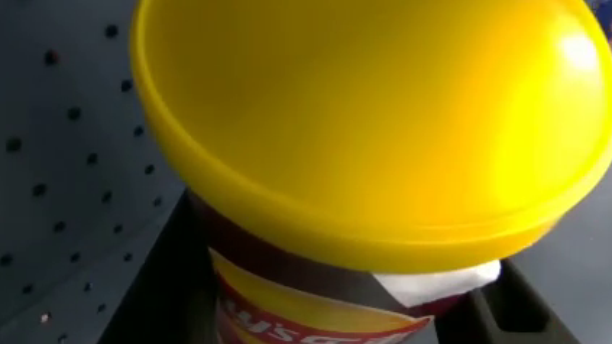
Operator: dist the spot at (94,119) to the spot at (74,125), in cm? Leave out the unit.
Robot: 1.0
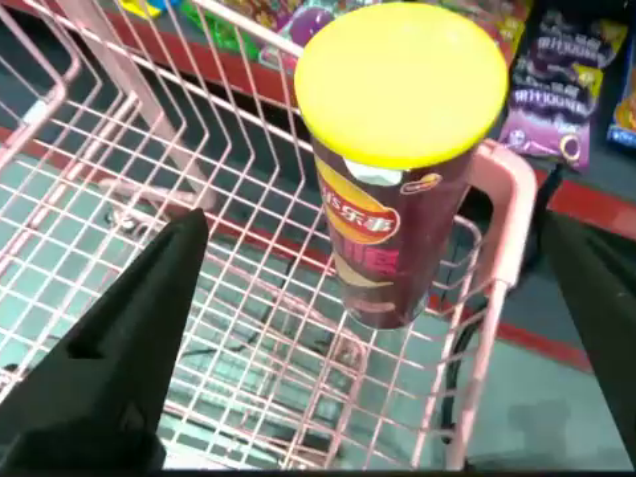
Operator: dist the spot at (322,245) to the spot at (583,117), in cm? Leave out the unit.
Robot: 52.5
